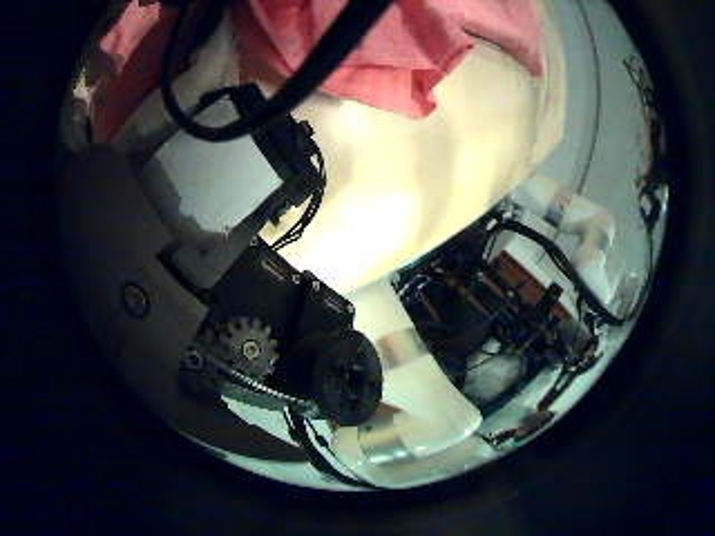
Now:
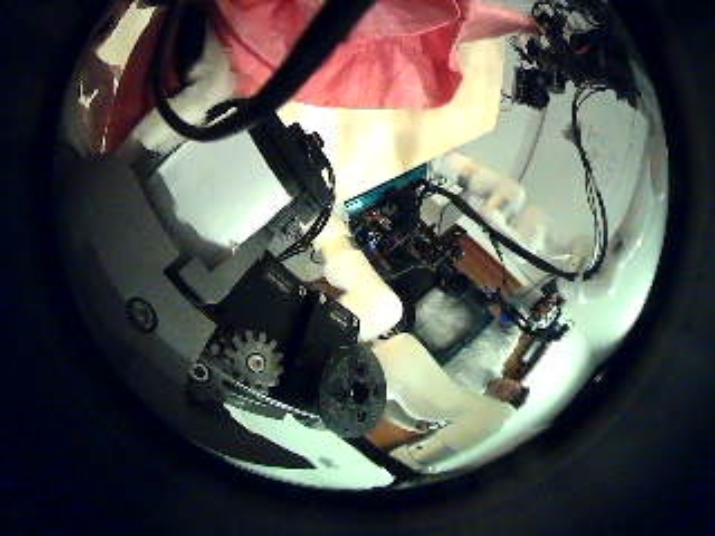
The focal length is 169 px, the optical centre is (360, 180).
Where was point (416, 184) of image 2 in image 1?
[487, 220]
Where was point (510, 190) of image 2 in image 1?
[605, 223]
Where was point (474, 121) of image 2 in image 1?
[552, 129]
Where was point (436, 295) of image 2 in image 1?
[493, 346]
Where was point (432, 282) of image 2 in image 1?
[487, 331]
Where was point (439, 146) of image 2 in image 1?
[525, 166]
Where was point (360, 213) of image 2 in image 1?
[415, 268]
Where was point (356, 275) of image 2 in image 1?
[421, 399]
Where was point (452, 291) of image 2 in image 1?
[510, 341]
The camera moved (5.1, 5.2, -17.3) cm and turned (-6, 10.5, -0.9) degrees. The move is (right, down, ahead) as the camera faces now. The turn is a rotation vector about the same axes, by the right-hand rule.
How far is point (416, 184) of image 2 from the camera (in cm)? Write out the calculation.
Same point in image 1: (487, 220)
Lens distortion: too large to triangulate
Depth by eye: about 60.4 cm
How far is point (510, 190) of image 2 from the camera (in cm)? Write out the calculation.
Same point in image 1: (605, 223)
Lens distortion: too large to triangulate
Depth by eye: about 36.4 cm
